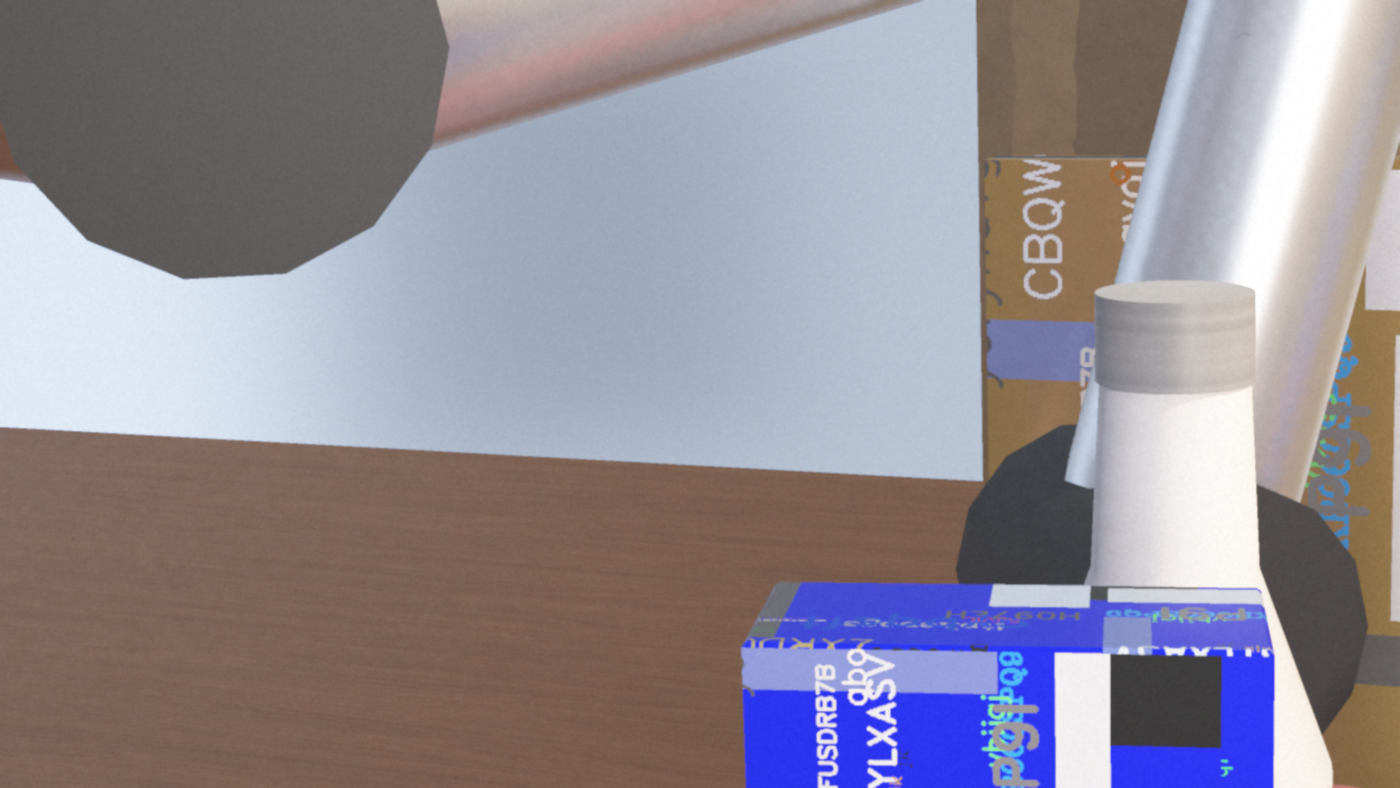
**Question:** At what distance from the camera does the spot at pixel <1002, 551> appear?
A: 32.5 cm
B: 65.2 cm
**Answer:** B: 65.2 cm

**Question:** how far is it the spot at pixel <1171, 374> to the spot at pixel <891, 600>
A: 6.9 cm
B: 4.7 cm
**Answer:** A: 6.9 cm

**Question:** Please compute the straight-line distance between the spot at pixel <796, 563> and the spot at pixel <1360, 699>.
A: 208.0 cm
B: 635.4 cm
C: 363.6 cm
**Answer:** C: 363.6 cm

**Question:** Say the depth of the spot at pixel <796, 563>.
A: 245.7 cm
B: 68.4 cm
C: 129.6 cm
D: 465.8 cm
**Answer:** D: 465.8 cm

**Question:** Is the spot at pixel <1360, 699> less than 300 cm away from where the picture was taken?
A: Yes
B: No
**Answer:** A: Yes

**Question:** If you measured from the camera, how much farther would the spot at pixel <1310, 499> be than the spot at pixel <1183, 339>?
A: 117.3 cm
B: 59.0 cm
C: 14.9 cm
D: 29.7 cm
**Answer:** B: 59.0 cm

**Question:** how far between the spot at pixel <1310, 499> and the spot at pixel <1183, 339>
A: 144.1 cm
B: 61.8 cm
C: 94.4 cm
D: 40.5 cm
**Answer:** B: 61.8 cm

